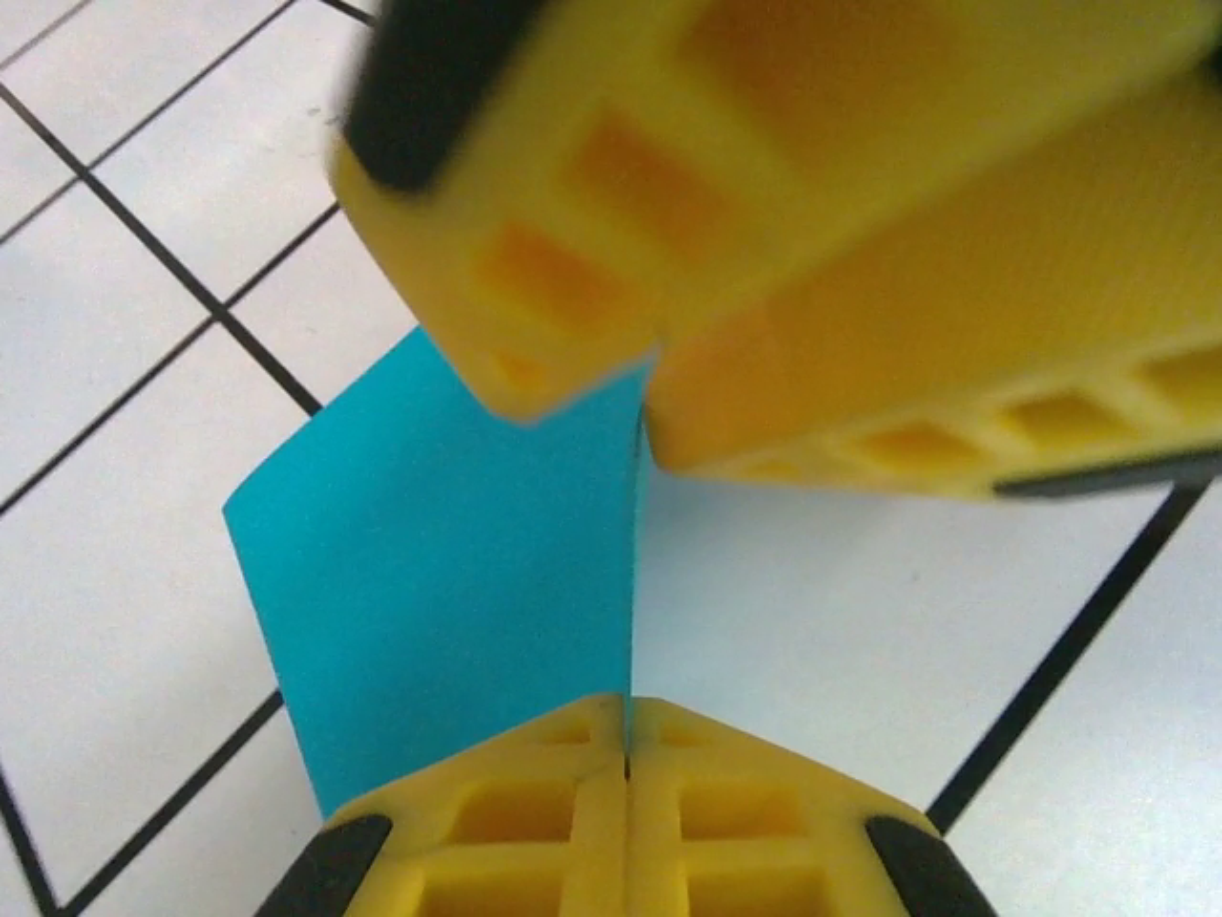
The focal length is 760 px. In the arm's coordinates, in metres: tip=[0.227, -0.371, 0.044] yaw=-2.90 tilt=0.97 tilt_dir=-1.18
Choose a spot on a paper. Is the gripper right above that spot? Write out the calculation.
Paper: pixel (459, 574)
Where the gripper would land: (665, 769)
Gap right in the picture ≈ -0.039 m
Gap up in the picture ≈ 0.036 m
Picture right, in the arm's axes = (cos(yaw), sin(yaw)) = (cos(-2.90), sin(-2.90)) = (-0.971, -0.239)
Picture up, in the arm's axes = (-sin(yaw), cos(yaw)) = (0.239, -0.971)
Move = gap right · picture right + gap up · picture up = -0.039 · (-0.971, -0.239) + 0.036 · (0.239, -0.971) = (0.046, -0.026) m
Goal = tip + move = (0.227, -0.371) + (0.046, -0.026) = (0.273, -0.397) m
Distance to move = √(0.046² + (-0.026)²) = 0.053 m
Lined up (within 0.02 m)? 0.053 ≥ 0.02, so no
